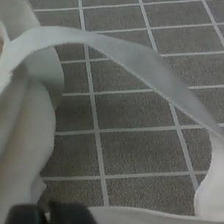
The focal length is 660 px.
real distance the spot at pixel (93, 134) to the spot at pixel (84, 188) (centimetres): 4.7
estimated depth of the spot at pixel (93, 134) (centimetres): 41.3
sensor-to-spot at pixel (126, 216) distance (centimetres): 34.2
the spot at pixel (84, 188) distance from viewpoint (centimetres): 37.5
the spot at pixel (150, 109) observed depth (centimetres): 43.6
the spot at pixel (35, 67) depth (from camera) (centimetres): 39.1
